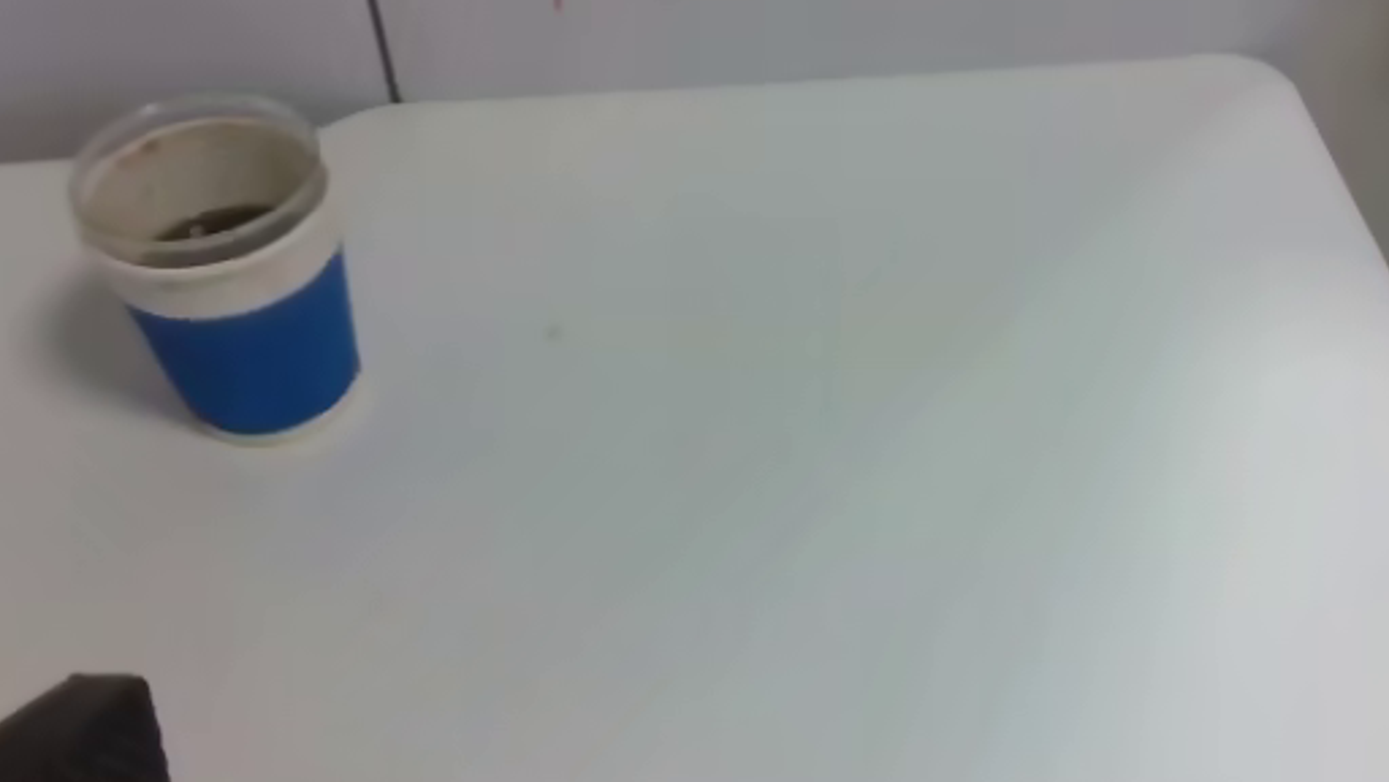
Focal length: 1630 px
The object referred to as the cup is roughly 0.112 metres long.
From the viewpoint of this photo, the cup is 0.519 metres away.
